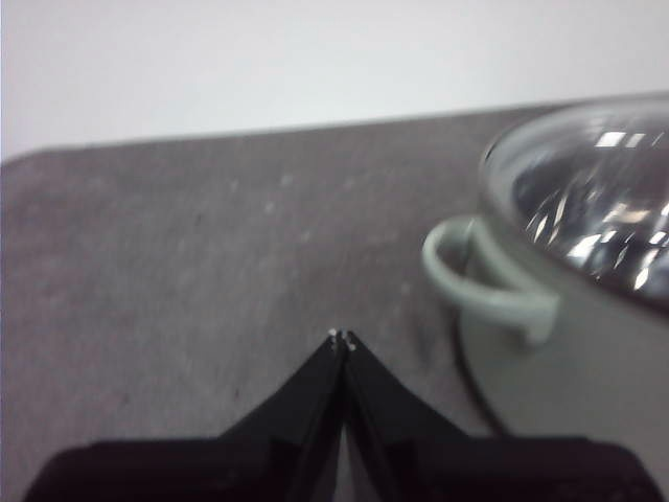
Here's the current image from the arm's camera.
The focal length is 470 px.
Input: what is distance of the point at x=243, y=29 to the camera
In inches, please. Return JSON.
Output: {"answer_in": 26.2}
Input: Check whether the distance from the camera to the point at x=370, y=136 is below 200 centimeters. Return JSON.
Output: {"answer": true}
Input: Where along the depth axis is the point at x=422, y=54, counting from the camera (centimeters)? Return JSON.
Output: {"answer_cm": 71.2}
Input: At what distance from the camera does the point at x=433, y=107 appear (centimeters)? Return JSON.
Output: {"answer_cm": 75.7}
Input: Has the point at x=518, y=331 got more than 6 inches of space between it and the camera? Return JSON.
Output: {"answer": true}
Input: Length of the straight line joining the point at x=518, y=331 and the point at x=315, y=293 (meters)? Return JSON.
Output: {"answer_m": 0.212}
